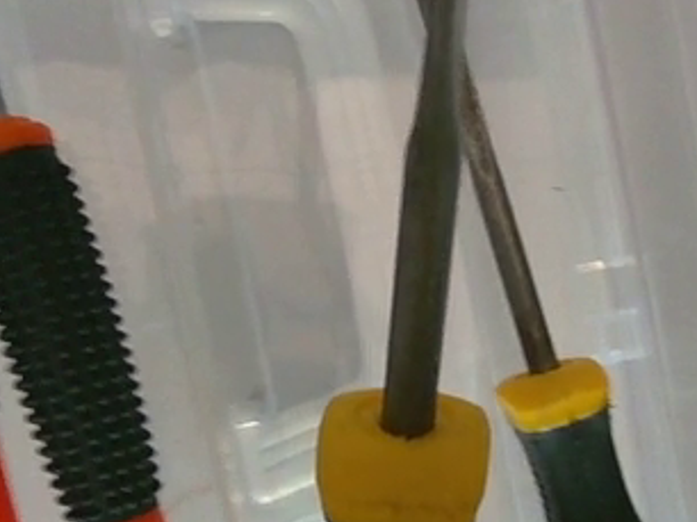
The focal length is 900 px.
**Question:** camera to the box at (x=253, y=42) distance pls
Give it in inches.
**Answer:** That's 8.5 in.

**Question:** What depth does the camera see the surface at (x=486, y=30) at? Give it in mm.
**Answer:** Close to 224 mm.

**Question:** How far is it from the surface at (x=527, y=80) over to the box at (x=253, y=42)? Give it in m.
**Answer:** I get 0.068 m.

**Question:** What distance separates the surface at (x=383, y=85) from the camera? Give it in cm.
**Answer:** It's about 22.0 cm away.

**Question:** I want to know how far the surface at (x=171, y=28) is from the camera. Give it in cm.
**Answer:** Estimated at 21.4 cm.

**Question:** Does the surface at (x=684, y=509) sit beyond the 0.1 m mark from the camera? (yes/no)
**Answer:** yes

